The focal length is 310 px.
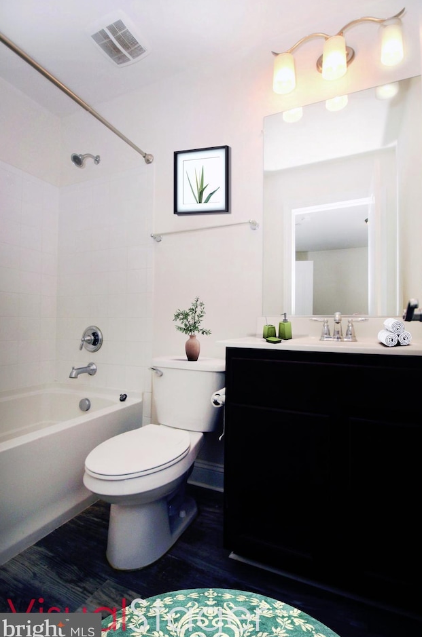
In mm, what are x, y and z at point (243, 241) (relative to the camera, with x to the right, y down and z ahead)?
(183, -434, 1754)

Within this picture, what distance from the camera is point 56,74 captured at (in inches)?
79.5

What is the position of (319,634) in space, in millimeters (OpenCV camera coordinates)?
(322, 936, 921)

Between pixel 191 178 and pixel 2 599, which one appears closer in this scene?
pixel 2 599

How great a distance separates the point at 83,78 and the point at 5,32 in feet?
1.42

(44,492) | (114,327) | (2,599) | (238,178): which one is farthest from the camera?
(114,327)

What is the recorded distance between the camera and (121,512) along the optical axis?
1238 millimetres

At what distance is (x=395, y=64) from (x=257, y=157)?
2.31ft

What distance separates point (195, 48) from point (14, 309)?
1.93 meters

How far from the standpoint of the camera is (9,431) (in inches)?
76.8

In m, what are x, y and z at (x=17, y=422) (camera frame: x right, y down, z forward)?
(-1.24, 0.67, 2.01)

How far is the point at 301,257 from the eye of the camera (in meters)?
1.61

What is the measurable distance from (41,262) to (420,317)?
240cm

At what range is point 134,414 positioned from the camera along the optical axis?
1929mm

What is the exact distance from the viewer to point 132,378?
2041 mm

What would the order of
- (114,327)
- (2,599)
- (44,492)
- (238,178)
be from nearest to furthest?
(2,599)
(44,492)
(238,178)
(114,327)

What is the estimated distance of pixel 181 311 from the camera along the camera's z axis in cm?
188

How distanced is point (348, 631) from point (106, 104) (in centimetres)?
302

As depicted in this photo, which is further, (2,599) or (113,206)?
(113,206)

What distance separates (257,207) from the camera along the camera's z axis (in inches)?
67.7

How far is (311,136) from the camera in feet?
5.18

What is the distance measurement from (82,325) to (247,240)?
1.35 m

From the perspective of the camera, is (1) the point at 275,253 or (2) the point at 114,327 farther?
(2) the point at 114,327
